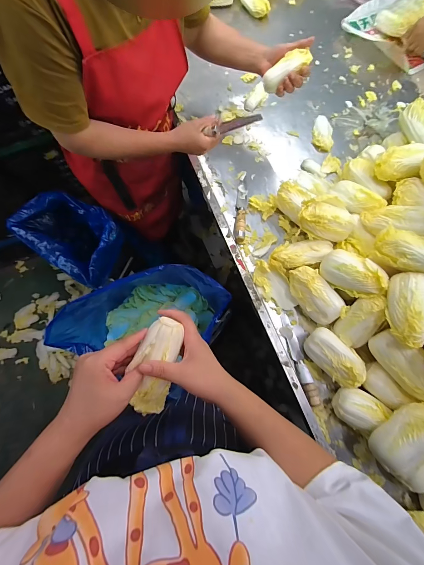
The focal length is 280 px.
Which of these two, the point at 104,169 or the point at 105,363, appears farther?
the point at 104,169

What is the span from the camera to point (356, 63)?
0.888 m

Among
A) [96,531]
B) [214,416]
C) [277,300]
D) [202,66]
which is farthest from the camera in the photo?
[202,66]

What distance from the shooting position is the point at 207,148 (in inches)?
24.96

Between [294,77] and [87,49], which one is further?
[294,77]

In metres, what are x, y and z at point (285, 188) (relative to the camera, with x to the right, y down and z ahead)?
(0.186, -0.238, 0.700)

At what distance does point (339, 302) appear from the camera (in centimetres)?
59.6

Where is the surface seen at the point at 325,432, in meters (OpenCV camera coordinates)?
(0.237, 0.314, 0.576)

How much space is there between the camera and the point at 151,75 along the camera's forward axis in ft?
1.863

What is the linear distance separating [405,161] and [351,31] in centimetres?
59.1

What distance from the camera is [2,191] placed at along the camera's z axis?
45.50 inches

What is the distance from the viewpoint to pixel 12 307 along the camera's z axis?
4.929 feet

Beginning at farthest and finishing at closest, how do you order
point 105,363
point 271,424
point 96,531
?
1. point 271,424
2. point 105,363
3. point 96,531

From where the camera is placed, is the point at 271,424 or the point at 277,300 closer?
the point at 271,424

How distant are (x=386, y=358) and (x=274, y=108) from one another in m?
0.762

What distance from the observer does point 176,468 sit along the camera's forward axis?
0.978 ft

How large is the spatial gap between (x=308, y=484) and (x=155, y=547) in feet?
0.674

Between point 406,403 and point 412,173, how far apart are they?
499 mm

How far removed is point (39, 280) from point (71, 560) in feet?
5.243

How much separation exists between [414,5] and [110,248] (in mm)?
1224

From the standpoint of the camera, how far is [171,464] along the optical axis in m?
0.302

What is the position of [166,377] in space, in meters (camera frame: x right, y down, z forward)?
(-0.058, 0.121, 0.352)

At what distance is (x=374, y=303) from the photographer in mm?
558
